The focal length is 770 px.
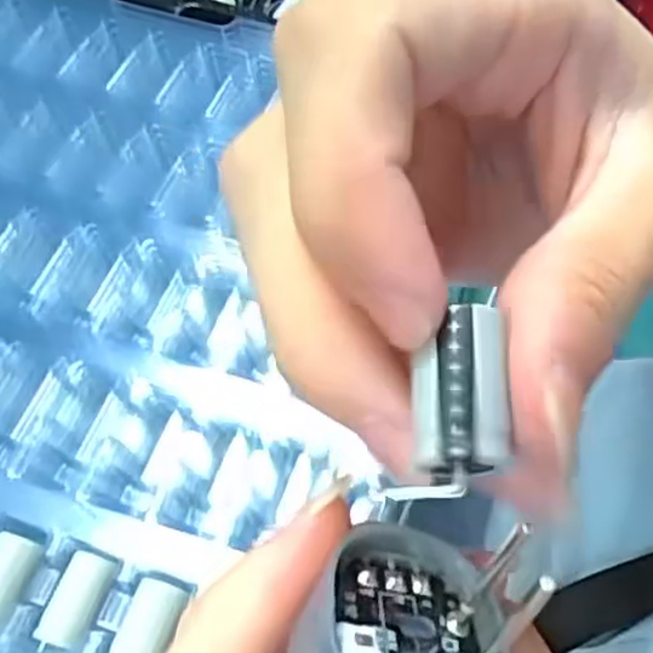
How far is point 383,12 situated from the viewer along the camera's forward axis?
9.5cm

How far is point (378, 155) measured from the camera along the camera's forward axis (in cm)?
9.4

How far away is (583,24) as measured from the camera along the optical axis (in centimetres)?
11.3

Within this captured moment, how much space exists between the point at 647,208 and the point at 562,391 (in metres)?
0.040

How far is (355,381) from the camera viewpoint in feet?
0.351

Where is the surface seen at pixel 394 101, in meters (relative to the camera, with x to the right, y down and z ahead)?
(0.009, -0.029, 0.095)

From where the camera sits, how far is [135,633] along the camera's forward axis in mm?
205

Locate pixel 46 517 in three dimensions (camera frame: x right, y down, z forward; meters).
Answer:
(-0.070, 0.048, 0.219)

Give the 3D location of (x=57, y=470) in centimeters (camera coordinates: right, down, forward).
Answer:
(-7.5, 3.9, 24.1)

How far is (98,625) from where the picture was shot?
0.684 feet

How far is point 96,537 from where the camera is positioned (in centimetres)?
21.7

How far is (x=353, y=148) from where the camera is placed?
0.308ft

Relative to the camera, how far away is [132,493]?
0.237m
